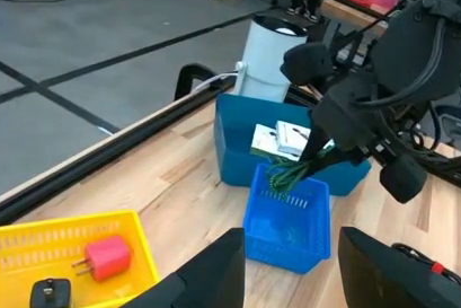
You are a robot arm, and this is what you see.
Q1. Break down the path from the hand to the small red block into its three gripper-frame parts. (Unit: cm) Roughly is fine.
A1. Looks like 18 centimetres left, 15 centimetres down and 24 centimetres forward.

